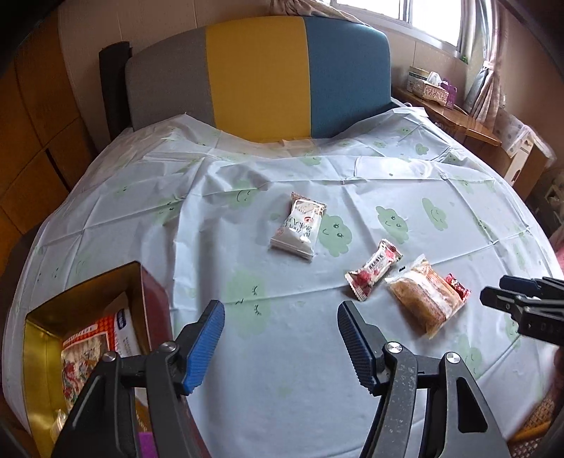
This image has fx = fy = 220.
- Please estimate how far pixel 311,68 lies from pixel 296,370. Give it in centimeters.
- 88.5 cm
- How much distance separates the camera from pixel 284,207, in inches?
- 11.1 in
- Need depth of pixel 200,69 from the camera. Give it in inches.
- 22.0 in
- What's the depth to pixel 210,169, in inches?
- 12.9 in
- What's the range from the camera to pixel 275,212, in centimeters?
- 27.7 cm
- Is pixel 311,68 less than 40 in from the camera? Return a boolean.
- true
